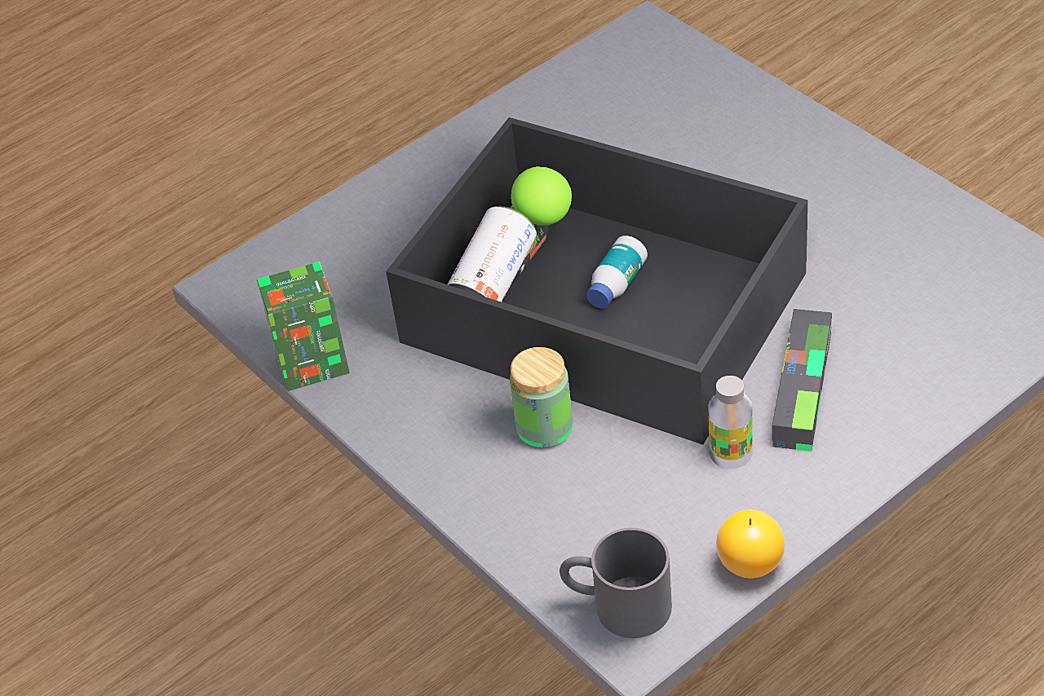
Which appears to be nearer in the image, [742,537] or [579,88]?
[742,537]

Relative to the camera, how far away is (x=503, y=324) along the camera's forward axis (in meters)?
2.194

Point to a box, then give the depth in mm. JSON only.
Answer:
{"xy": [802, 380], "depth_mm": 2169}

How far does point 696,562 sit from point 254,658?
0.940m

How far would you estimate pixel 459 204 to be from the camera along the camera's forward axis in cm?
233.4

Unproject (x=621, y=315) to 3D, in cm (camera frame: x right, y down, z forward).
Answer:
(12.0, -3.9, 231.4)

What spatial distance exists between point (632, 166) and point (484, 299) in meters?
0.290

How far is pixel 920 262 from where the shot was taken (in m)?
2.336

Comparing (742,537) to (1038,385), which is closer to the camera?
(742,537)

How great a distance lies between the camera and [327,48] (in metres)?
3.751

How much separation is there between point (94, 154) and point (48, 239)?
23.2 centimetres

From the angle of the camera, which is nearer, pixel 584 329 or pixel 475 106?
pixel 584 329

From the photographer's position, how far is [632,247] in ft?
7.659

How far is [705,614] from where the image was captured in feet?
6.586

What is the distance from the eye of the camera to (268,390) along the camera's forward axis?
10.273 ft

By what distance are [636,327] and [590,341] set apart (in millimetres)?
174

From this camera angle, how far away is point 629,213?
2.408m

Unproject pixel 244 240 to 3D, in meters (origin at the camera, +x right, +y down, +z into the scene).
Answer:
(-0.489, -0.190, 3.389)

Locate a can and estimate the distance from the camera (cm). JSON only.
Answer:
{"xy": [494, 253], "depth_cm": 224.5}
